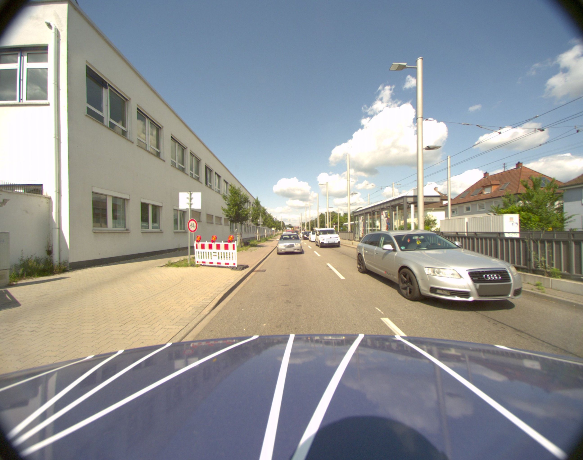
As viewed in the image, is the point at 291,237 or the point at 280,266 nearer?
the point at 280,266

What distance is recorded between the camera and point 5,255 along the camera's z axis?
17.2 ft

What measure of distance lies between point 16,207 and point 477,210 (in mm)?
48829

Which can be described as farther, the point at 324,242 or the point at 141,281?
the point at 324,242

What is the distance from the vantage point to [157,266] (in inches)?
368

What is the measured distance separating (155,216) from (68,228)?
560 cm

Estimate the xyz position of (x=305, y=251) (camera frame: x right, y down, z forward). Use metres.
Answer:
(1.03, 1.55, 16.72)

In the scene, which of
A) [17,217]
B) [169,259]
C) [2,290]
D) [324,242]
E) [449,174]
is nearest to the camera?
[2,290]

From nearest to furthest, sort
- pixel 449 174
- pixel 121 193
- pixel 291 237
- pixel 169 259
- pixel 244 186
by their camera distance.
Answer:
pixel 121 193 → pixel 169 259 → pixel 291 237 → pixel 449 174 → pixel 244 186

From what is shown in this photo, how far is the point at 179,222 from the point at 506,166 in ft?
167

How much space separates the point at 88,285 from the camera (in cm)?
605

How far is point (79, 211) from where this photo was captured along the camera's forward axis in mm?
7894

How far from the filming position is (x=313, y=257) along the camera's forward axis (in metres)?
12.8

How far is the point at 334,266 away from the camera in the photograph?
9.46m

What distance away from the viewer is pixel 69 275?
7395 mm

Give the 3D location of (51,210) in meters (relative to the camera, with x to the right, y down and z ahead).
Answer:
(-8.66, -0.78, 7.34)

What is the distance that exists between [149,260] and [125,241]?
1.55 meters

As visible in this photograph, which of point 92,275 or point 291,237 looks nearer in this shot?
point 92,275

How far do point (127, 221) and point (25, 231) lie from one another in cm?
363

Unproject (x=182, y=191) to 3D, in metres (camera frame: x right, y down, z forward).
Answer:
(-8.42, -3.09, 15.71)

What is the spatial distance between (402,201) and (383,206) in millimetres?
2115

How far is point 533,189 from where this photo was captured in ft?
84.3

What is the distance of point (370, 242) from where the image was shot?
260 inches
